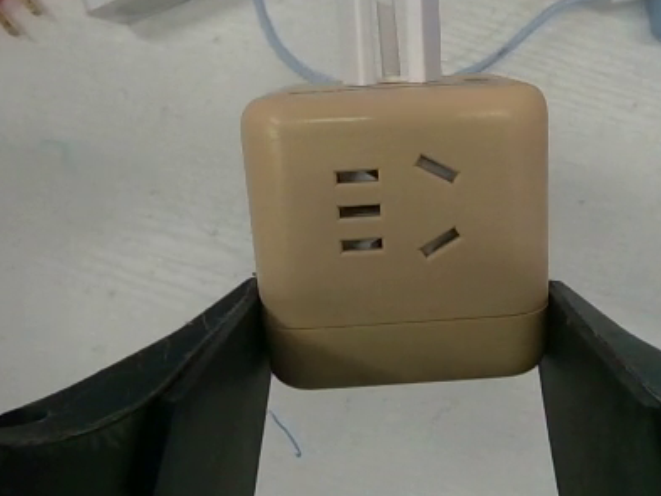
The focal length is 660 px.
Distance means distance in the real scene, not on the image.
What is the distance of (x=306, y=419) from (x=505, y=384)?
0.084m

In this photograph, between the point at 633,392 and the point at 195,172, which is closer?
the point at 633,392

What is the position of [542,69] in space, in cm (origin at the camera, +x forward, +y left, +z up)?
(24.4, -8.1, 6.9)

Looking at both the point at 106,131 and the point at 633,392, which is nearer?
the point at 633,392

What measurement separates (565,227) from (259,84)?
0.134 metres

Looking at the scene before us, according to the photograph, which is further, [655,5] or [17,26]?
[17,26]

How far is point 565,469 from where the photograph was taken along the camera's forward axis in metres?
0.121

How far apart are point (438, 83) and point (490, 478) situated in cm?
20.1

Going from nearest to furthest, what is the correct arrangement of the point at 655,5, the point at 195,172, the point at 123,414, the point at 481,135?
the point at 123,414, the point at 481,135, the point at 655,5, the point at 195,172

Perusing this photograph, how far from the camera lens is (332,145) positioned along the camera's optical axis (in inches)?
4.53

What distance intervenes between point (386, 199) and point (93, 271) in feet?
0.676

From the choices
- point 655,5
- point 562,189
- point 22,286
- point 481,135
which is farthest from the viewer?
point 22,286

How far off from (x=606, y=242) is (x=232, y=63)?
164 millimetres

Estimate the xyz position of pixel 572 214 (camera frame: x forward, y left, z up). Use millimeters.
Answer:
(251, -95, 13)

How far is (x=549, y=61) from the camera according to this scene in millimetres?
243

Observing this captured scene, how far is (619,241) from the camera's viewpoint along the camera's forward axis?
0.817ft

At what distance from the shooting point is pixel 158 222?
28.2 centimetres

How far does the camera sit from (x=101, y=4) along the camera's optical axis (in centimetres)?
24.4

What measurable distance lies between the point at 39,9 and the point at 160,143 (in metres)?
0.073

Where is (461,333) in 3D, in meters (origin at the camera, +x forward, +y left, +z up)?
(0.123, -0.025, -0.016)

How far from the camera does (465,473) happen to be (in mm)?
275

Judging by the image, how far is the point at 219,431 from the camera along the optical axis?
10.9 centimetres

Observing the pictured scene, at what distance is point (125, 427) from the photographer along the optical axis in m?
0.076
